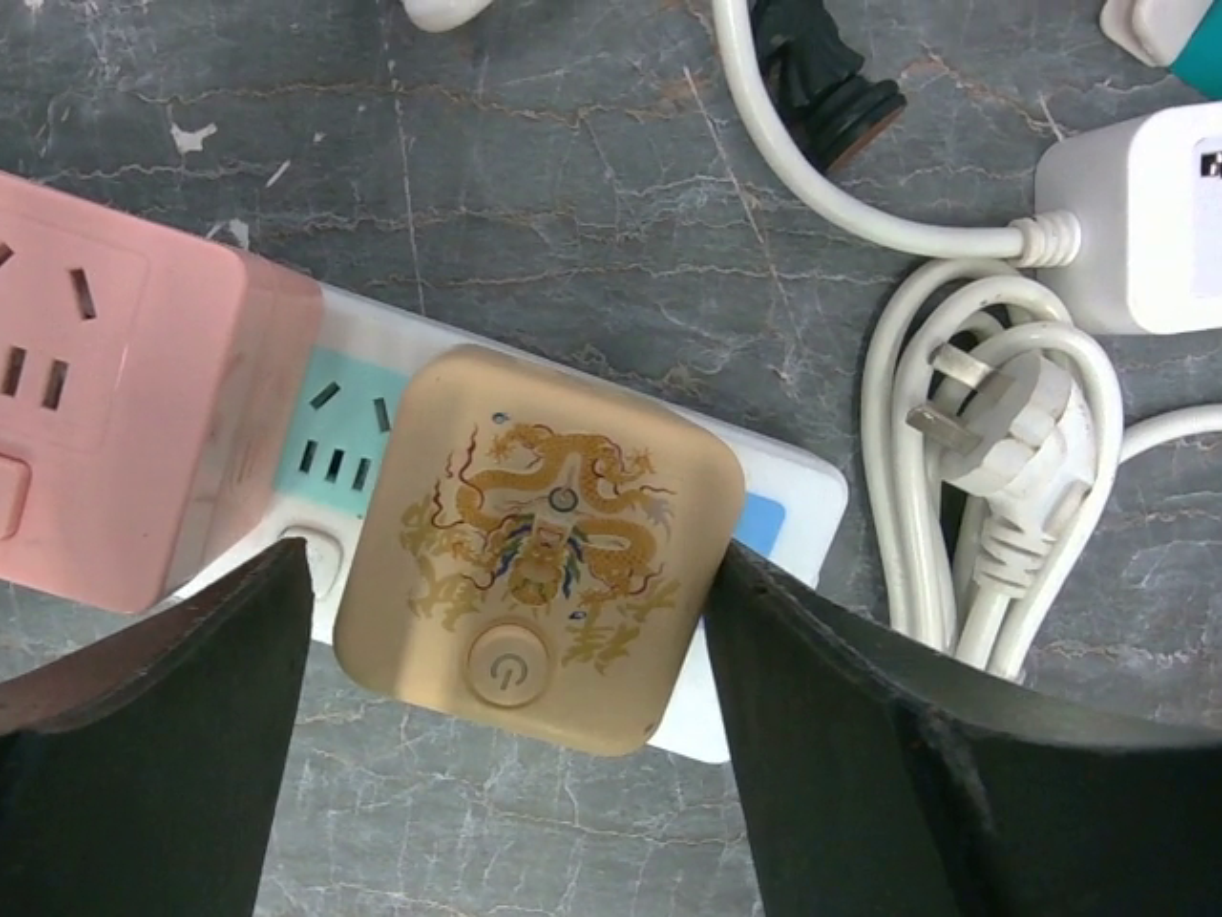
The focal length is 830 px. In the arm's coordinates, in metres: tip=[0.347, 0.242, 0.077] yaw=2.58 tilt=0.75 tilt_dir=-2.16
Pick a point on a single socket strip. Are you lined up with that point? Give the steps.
Single socket strip: at (785, 512)
Going straight down, the gripper lands at: (506, 554)
Gap right in the image ≈ 0.064 m
Gap up in the image ≈ -0.001 m
Image right, in the arm's axes = (cos(yaw), sin(yaw)) = (cos(2.58), sin(2.58)) = (-0.846, 0.533)
Image up, in the arm's axes = (-sin(yaw), cos(yaw)) = (-0.533, -0.846)
Move = gap right × image right + gap up × image up = 0.064 × (-0.846, 0.533) + (-0.001) × (-0.533, -0.846) = (-0.054, 0.035) m
New position = tip + move = (0.347, 0.242) + (-0.054, 0.035) = (0.293, 0.277) m
Length of the move = √((-0.054)² + 0.035²) = 0.064 m
Lined up (within 0.02 m)? 0.064 ≥ 0.02, so no
